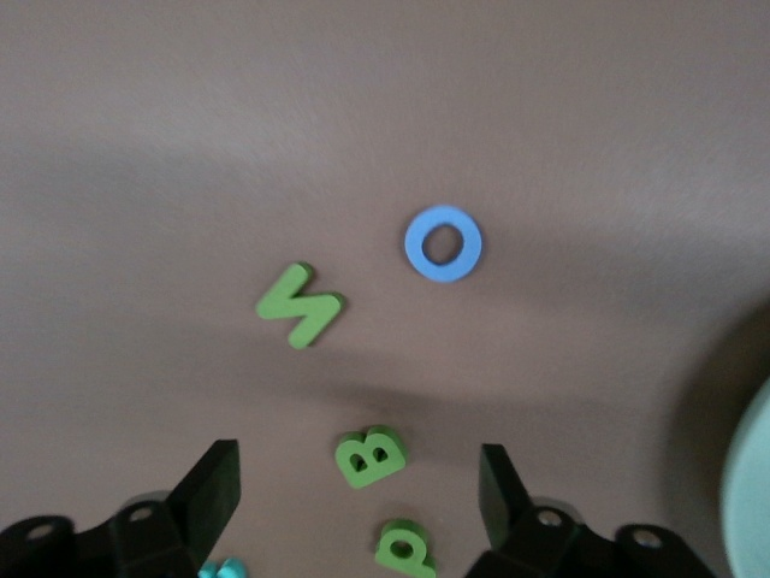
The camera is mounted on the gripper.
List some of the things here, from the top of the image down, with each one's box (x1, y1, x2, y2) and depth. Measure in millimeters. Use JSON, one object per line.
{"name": "blue letter O", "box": [404, 206, 482, 283], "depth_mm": 201}
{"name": "green letter B", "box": [336, 426, 407, 489], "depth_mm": 234}

